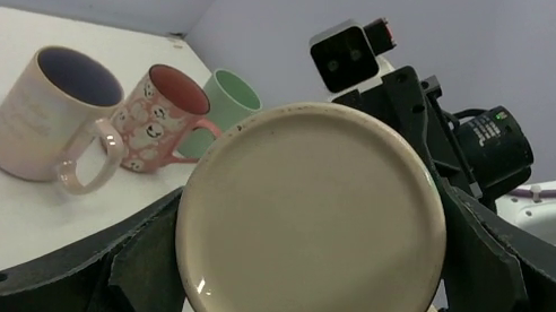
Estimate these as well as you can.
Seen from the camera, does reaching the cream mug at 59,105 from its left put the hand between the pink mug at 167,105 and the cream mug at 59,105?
no
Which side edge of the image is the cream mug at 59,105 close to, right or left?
left
